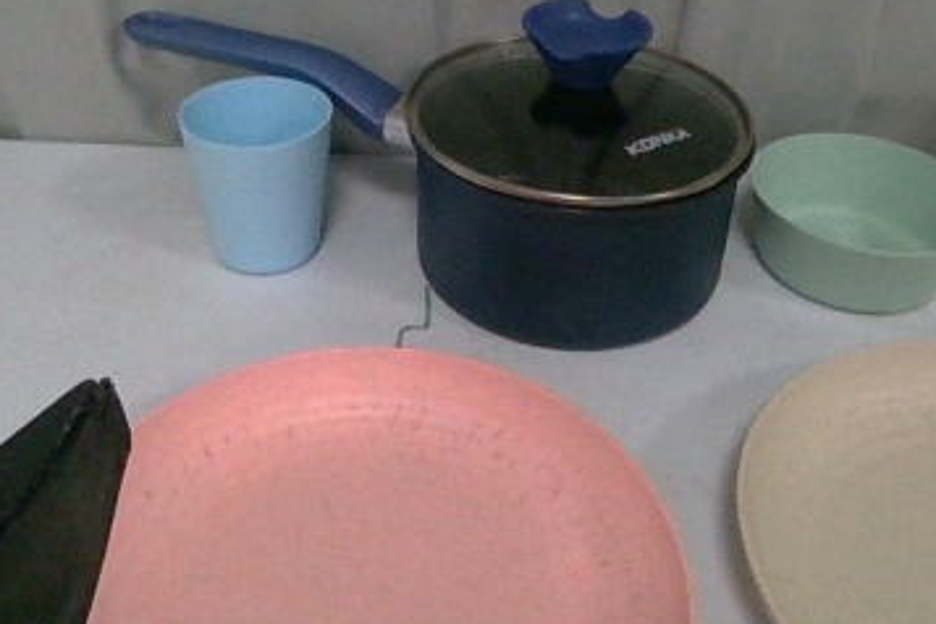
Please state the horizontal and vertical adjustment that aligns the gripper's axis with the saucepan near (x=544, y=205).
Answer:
4.0cm to the right / 17.5cm down.
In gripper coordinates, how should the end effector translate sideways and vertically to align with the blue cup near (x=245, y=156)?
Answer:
9.9cm to the left / 17.6cm down.
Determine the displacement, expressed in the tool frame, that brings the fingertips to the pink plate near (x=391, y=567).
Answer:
2.5cm to the left / 25.5cm down / 18.7cm forward.
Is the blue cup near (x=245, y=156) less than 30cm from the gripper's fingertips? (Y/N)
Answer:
N.
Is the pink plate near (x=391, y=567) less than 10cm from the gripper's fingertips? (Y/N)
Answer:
N.
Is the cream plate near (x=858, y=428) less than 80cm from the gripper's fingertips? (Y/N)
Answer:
Y.
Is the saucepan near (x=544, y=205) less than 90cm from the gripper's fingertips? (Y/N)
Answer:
Y.
